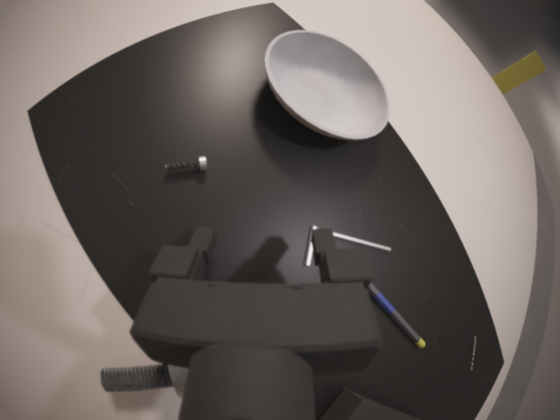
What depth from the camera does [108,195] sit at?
13.4 centimetres

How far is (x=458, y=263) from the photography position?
0.227m

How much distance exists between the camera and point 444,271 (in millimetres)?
217

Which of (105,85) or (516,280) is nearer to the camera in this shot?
(105,85)

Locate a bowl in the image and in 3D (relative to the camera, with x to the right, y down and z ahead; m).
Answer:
(326, 85), at (0.043, -0.115, 0.206)

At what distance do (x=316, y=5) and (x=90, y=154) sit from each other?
0.313 m

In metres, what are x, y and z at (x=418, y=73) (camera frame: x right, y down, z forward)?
(0.204, -0.201, 0.286)

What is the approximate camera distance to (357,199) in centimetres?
19.4

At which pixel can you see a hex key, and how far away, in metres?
[343, 238], 0.179 metres

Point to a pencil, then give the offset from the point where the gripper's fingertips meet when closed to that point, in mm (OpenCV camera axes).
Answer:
(395,315), offset (106, 73, 36)

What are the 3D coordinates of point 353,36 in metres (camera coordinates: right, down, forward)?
(0.094, -0.221, 0.252)

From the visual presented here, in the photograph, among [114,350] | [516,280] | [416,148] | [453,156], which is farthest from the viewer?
[516,280]

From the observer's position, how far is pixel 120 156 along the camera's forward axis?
0.141m

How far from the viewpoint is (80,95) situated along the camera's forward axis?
136 millimetres

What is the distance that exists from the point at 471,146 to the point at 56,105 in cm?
50.3

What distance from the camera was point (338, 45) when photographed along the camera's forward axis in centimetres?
19.8

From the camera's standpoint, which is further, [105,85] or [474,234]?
[474,234]

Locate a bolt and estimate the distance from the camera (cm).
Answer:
[189, 164], 15.0 cm

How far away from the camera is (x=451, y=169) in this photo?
0.257m

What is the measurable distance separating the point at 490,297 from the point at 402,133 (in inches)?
10.56

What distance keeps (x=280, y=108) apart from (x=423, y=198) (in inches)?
6.49
